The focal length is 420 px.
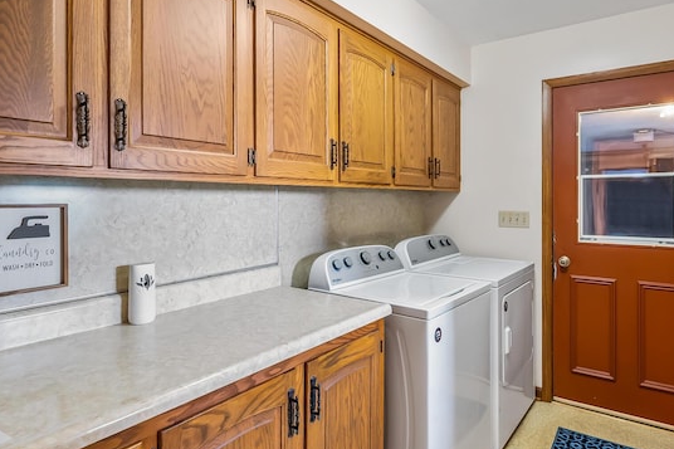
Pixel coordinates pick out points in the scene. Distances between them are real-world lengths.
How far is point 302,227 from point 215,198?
0.51 meters

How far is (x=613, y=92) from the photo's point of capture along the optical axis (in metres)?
2.43

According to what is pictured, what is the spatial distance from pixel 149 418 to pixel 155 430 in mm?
53

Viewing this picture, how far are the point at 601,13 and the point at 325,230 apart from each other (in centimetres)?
201

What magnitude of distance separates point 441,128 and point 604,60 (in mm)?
1007

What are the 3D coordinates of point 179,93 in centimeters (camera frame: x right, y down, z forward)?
(-47, -39, 127)

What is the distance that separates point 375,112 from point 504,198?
1.24 metres

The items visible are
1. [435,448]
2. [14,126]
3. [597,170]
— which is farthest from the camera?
[597,170]

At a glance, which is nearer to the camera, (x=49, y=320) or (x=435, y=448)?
(x=49, y=320)

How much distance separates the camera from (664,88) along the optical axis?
2.28 meters

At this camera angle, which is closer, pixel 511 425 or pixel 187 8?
pixel 187 8

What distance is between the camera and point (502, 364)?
211cm

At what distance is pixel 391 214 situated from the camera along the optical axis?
110 inches

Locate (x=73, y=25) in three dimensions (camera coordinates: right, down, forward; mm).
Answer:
(-634, -481, 1047)

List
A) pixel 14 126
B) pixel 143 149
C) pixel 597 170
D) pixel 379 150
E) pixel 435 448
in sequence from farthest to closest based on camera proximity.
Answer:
pixel 597 170 > pixel 379 150 > pixel 435 448 > pixel 143 149 > pixel 14 126

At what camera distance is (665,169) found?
2282mm

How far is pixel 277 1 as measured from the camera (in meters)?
1.55

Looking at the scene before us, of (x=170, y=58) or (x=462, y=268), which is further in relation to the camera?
(x=462, y=268)

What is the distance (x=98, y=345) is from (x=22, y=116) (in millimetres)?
621

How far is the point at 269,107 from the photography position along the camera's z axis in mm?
1537

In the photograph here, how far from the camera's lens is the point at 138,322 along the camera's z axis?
1.41 meters

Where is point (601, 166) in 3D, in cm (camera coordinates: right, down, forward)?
(160, -35, 248)

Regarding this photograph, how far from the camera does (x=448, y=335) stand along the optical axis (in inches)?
65.9
